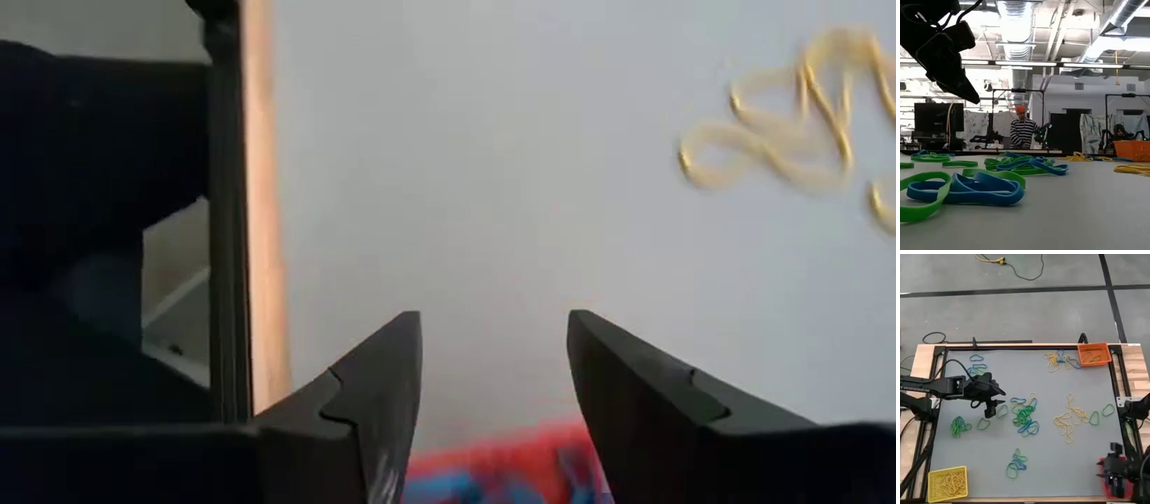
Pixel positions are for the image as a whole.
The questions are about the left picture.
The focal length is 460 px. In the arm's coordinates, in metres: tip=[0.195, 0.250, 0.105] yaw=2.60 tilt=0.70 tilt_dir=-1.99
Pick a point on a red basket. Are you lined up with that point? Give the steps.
Red basket: pixel (488, 469)
Going straight down, the gripper lands at: (499, 370)
Error right in the image: about -0.005 m
Error up in the image: about -0.042 m
Image right, in the arm's axes = (cos(yaw), sin(yaw)) = (cos(2.60), sin(2.60)) = (-0.857, 0.516)
Image up, in the arm's axes = (-sin(yaw), cos(yaw)) = (-0.516, -0.857)
Move = error right * image right + error up * image up = -0.005 * (-0.857, 0.516) + (-0.042) * (-0.516, -0.857) = (0.026, 0.033) m
Goal = tip + move = (0.195, 0.250) + (0.026, 0.033) = (0.221, 0.283) m
Length of the move = sqrt(0.026^2 + 0.033^2) = 0.042 m
Lined up (within 0.02 m)? 0.042 >= 0.02, so no
